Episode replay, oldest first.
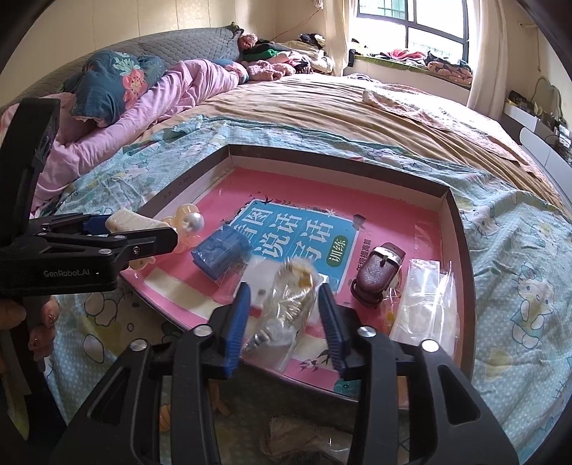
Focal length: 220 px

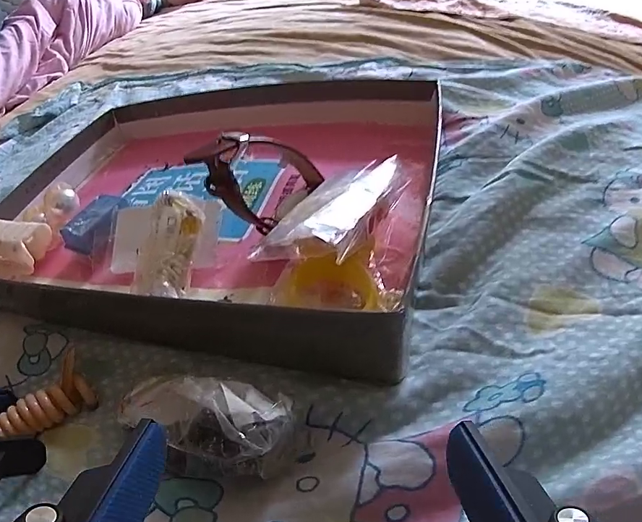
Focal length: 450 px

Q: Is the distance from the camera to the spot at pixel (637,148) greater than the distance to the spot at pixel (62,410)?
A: Yes
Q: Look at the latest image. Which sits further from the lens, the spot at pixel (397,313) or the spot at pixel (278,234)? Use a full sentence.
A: For the spot at pixel (278,234) versus the spot at pixel (397,313), the deeper object is the spot at pixel (278,234).
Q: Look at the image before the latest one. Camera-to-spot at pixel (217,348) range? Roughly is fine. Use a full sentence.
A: The spot at pixel (217,348) lies at roughly 71 mm from the camera.
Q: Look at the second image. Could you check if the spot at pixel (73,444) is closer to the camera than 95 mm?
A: No
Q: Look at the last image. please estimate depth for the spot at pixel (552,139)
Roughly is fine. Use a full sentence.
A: Relative to the camera, the spot at pixel (552,139) sits at a depth of 256 mm.
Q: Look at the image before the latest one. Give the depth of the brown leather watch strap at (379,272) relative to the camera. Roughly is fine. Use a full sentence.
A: The distance between the lens and the brown leather watch strap at (379,272) is 93 mm.
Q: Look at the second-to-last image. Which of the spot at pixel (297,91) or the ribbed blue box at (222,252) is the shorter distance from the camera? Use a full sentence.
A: Checking the spot at pixel (297,91) against the ribbed blue box at (222,252), the one with less depth is the ribbed blue box at (222,252).
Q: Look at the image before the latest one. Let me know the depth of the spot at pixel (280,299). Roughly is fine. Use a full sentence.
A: The spot at pixel (280,299) lies at roughly 117 mm from the camera.
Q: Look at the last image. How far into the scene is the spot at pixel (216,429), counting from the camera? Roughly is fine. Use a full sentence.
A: From the lens, the spot at pixel (216,429) is about 131 mm away.
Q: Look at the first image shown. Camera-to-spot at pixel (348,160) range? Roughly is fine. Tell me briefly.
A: The depth of the spot at pixel (348,160) is 241 mm.
